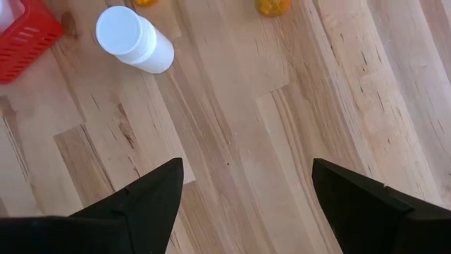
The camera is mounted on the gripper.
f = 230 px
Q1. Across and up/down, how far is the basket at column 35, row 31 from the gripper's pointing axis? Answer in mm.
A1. left 192 millimeters and up 66 millimeters

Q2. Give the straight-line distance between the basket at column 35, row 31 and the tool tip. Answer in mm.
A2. 243 millimeters

